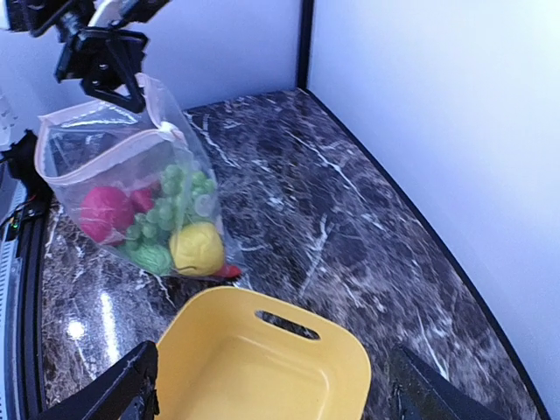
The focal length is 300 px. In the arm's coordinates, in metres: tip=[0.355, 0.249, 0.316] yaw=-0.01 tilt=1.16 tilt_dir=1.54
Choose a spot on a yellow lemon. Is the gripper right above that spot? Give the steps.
Yellow lemon: pixel (197, 247)
Going straight down, the gripper lands at: (262, 407)
Error right in the image ≈ -0.082 m
Error up in the image ≈ 0.169 m
Image right, in the arm's axes = (cos(yaw), sin(yaw)) = (cos(-0.01), sin(-0.01)) = (1.000, -0.010)
Image up, in the arm's axes = (-sin(yaw), cos(yaw)) = (0.010, 1.000)
Move = error right × image right + error up × image up = -0.082 × (1.000, -0.010) + 0.169 × (0.010, 1.000) = (-0.080, 0.170) m
Goal = tip + move = (0.355, 0.249) + (-0.080, 0.170) = (0.275, 0.419) m
Length of the move = √((-0.080)² + 0.170²) = 0.188 m
Lined up (within 0.02 m)? 0.188 ≥ 0.02, so no
